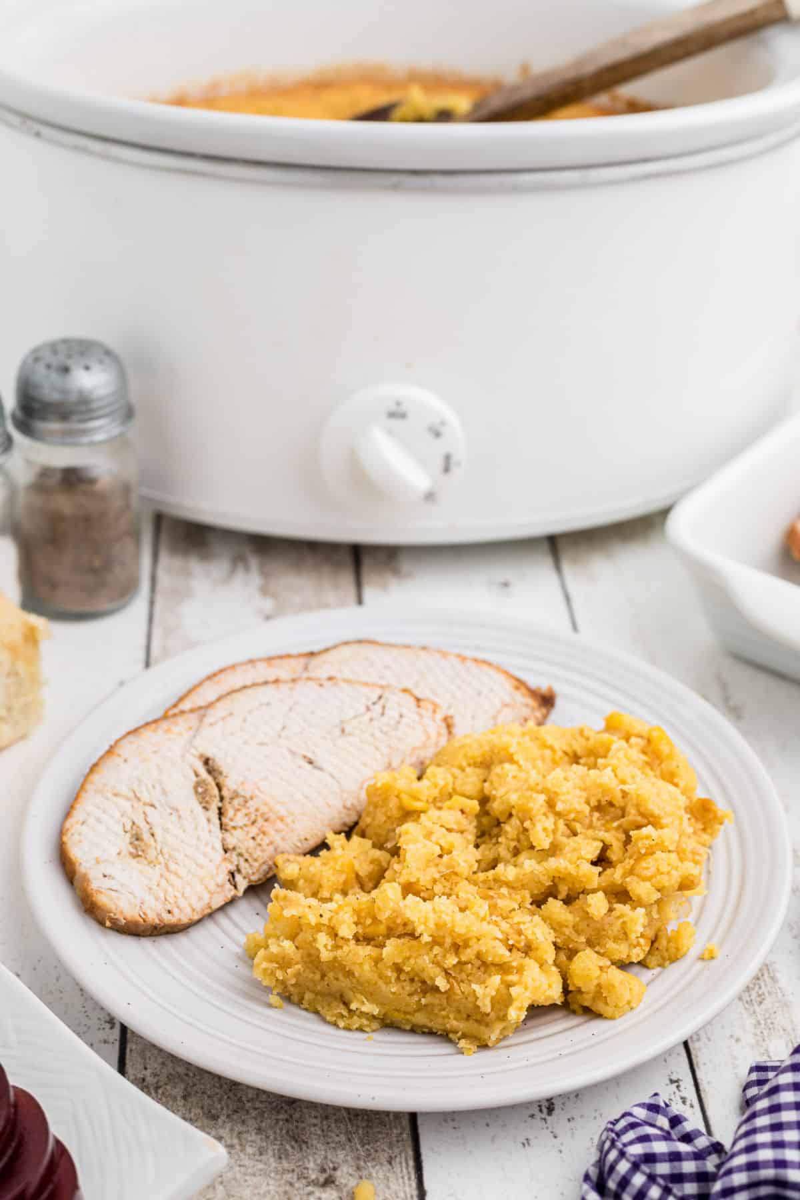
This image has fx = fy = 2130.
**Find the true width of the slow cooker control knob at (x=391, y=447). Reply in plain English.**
5.7 centimetres wide.

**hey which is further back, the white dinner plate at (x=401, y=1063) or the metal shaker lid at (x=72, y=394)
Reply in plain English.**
The metal shaker lid sits farther back.

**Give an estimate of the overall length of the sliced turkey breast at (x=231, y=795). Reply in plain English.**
It comes to about 13.6 centimetres.

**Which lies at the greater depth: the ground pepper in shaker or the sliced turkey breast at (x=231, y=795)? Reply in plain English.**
The ground pepper in shaker is further.

